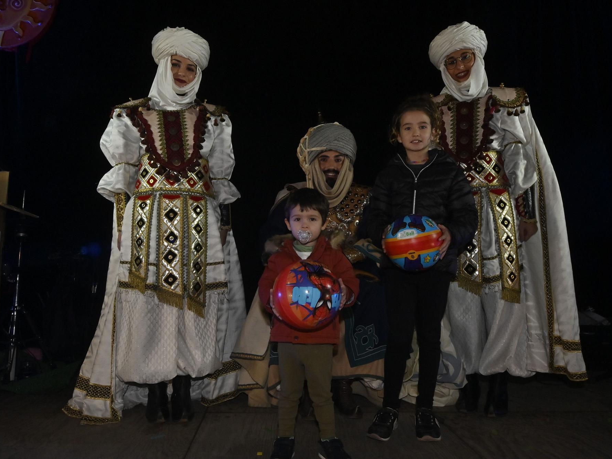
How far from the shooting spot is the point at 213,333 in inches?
101

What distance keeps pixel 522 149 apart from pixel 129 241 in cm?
209

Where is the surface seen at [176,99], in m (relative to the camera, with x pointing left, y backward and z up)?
(0.68, -2.59, 0.68)

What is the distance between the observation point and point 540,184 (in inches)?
111

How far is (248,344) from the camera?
8.73 ft

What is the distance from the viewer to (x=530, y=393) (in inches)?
118

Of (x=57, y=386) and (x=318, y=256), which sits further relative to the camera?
(x=57, y=386)

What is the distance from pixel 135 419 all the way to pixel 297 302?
125 cm

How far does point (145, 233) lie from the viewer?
2.45m

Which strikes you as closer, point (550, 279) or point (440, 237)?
point (440, 237)

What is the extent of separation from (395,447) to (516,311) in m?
1.03

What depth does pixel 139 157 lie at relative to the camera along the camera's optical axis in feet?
8.68

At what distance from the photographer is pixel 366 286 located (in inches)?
109

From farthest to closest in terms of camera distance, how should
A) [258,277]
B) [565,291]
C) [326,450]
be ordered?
[258,277] > [565,291] > [326,450]

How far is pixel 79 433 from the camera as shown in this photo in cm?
220

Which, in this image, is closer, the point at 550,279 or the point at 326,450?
the point at 326,450

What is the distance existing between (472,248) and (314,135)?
115 centimetres

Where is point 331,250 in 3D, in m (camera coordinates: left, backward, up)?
(-0.11, -2.11, -0.09)

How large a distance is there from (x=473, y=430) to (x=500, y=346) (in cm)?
50

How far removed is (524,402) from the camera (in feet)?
9.11

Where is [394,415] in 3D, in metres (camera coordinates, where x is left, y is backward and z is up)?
(-0.38, -2.16, -0.80)

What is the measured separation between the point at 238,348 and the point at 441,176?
4.51 feet

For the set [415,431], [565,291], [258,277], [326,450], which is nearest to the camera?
[326,450]
